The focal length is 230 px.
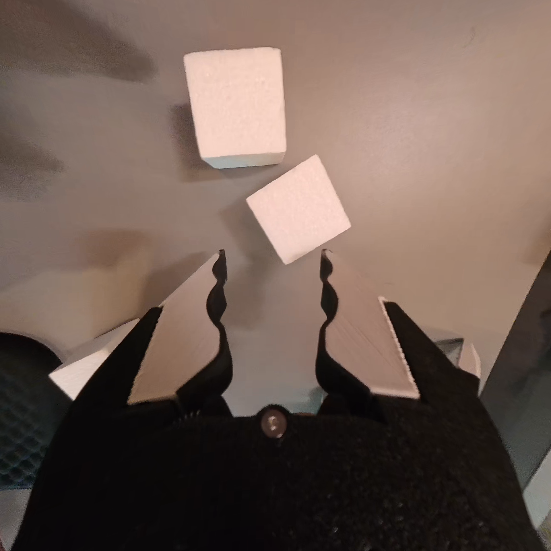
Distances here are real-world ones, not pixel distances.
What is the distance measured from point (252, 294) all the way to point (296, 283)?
0.041 meters

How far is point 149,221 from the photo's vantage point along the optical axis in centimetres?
18.6

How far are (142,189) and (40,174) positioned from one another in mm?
73

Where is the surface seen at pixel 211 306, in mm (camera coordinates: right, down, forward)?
(-26, 12, 92)

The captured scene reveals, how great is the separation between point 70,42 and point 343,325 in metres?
0.238

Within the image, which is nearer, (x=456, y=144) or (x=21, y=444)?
(x=456, y=144)

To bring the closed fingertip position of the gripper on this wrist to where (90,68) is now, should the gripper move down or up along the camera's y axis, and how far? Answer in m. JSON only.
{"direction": "up", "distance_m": 0.123}

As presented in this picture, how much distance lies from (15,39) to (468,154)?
12.74 inches

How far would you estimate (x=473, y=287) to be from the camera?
0.220 m

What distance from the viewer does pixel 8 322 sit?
8.11 inches

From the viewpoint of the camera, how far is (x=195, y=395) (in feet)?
0.212

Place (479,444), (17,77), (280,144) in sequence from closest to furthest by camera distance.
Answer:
(479,444), (280,144), (17,77)

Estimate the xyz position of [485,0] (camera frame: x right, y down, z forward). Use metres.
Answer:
(0.139, -0.182, 0.153)

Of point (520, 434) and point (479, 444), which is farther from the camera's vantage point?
point (520, 434)

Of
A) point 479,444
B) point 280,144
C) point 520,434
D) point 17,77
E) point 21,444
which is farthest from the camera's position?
point 520,434

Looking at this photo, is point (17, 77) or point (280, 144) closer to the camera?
point (280, 144)

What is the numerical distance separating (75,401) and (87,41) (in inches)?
8.49

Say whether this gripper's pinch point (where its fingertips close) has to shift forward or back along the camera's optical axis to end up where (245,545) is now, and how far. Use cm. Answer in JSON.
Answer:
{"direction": "back", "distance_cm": 11.6}

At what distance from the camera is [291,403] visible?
253 mm

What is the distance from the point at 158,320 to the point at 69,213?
166 mm

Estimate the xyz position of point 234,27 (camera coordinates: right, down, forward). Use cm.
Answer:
(-2.7, -16.1, 15.1)

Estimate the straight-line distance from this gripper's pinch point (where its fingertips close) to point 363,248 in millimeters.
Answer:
93

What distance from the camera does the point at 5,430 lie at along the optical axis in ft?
0.714

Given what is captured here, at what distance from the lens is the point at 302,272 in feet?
0.679

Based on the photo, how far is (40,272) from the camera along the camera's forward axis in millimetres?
194

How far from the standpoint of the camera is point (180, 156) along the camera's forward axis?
0.173m

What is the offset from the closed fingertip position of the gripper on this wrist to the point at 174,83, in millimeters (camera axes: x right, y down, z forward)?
(-69, -117, 6)
